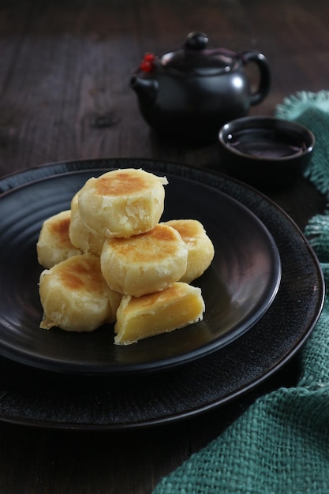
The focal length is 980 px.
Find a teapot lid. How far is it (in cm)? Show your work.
Pixel: (200, 58)
Opposite edges: (161, 57), (242, 59)
Span in the image = sqrt((242 - 161)^2 + (59 - 57)^2) = 81 px
True span: about 7.5 cm
Distance = focal length * true span / span in the image = 980 * 7.5 / 81 = 90.7 cm
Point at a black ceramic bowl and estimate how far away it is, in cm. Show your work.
Pixel: (266, 150)
Opposite edges: (221, 146), (311, 154)
Span in the image = sqrt((311 - 221)^2 + (154 - 146)^2) = 90 px
True span: about 7.9 cm
Distance = focal length * true span / span in the image = 980 * 7.9 / 90 = 86.0 cm
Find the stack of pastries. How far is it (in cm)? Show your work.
Pixel: (121, 260)
Opposite edges: (38, 253), (208, 266)
Span in the image = sqrt((208 - 38)^2 + (266 - 253)^2) = 170 px
True span: about 11.2 cm
Distance = focal length * true span / span in the image = 980 * 11.2 / 170 = 64.6 cm
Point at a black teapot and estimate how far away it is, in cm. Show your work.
Pixel: (198, 89)
Opposite edges: (138, 99), (269, 75)
Span in the image = sqrt((269 - 138)^2 + (99 - 75)^2) = 133 px
True span: about 12.3 cm
Distance = focal length * true span / span in the image = 980 * 12.3 / 133 = 90.6 cm
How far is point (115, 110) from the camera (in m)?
1.016
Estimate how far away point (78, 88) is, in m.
1.066
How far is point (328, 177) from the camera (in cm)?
85.9
